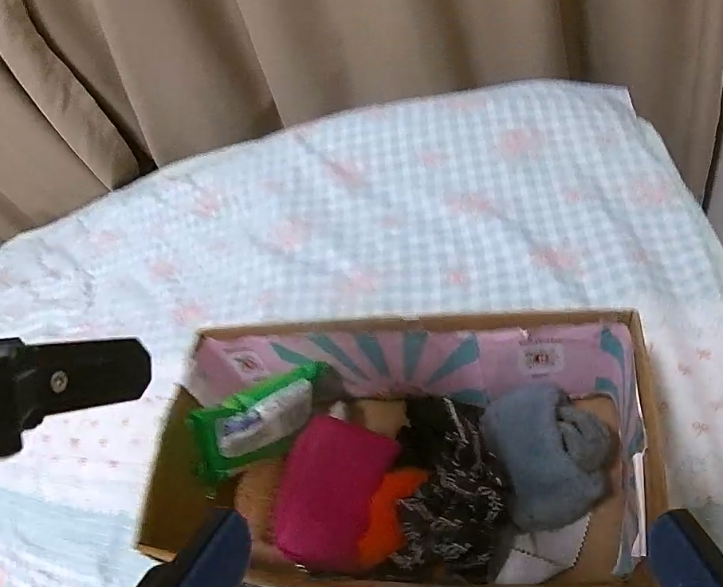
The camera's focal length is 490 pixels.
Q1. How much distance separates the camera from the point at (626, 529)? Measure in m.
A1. 0.236 metres

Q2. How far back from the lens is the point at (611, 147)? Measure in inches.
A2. 18.7 inches

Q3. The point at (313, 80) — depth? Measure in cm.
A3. 74.4 centimetres

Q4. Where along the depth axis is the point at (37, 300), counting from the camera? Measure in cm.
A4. 71.0 centimetres

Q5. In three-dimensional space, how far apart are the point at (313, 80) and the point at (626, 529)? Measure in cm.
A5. 74.3 centimetres

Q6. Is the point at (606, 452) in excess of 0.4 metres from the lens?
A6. no

